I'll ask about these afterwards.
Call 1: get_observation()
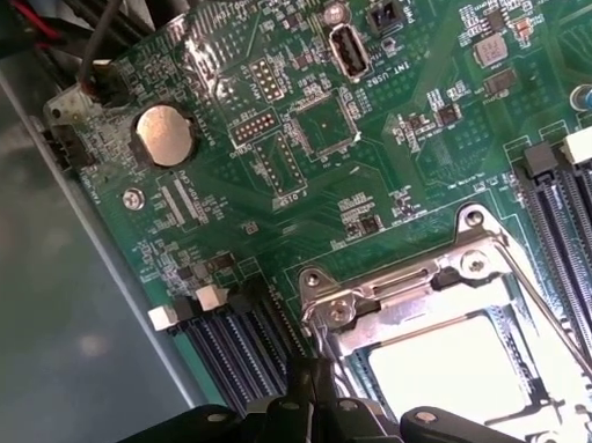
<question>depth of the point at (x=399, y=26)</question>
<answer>Approximately 0.133 m</answer>
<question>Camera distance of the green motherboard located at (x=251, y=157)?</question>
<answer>Approximately 0.151 m</answer>
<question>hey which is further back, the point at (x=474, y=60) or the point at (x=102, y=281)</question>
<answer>The point at (x=102, y=281)</answer>
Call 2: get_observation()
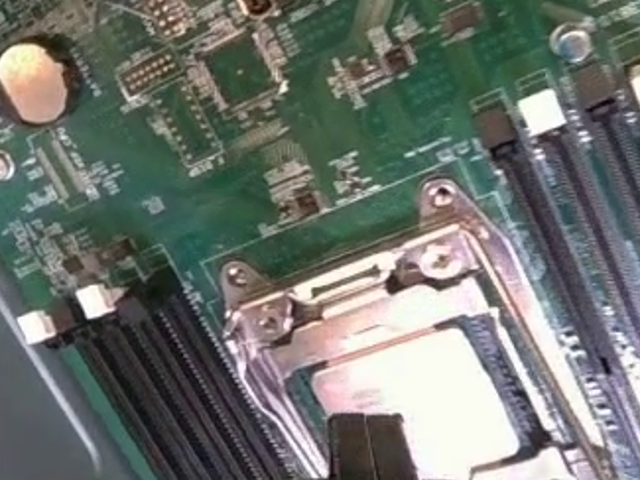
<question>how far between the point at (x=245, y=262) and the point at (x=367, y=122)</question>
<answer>Approximately 0.049 m</answer>
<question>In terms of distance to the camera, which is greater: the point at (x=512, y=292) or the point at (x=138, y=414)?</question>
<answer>The point at (x=138, y=414)</answer>
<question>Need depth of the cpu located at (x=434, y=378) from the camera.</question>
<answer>Approximately 0.189 m</answer>
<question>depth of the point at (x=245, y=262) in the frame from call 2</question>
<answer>Approximately 0.197 m</answer>
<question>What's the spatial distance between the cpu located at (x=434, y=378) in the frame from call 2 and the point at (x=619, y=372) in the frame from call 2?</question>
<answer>Approximately 0.043 m</answer>
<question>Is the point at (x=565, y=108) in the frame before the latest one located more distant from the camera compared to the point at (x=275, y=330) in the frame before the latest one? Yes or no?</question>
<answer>No</answer>
